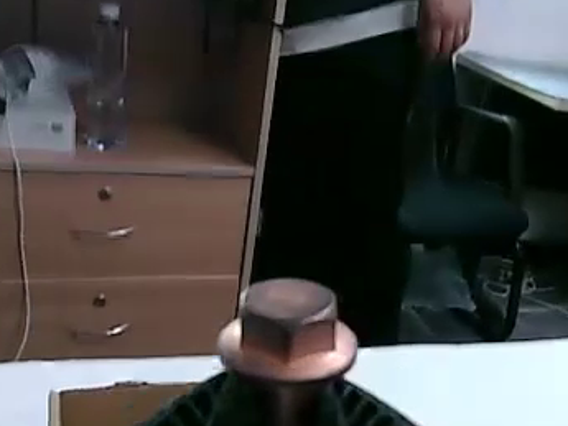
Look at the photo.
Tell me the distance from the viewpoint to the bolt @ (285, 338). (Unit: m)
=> The z-distance from the camera to the bolt @ (285, 338) is 0.116 meters.
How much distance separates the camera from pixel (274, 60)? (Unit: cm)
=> Pixel (274, 60) sits 115.3 centimeters from the camera.
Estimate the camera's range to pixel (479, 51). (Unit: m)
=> Seen from the camera, pixel (479, 51) lies at a depth of 2.346 meters.
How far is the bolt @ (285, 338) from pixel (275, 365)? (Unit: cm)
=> The actual distance between the bolt @ (285, 338) and pixel (275, 365) is close to 0.5 centimeters.
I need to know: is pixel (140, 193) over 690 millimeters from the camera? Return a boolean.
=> True
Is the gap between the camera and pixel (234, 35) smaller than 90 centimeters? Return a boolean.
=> False
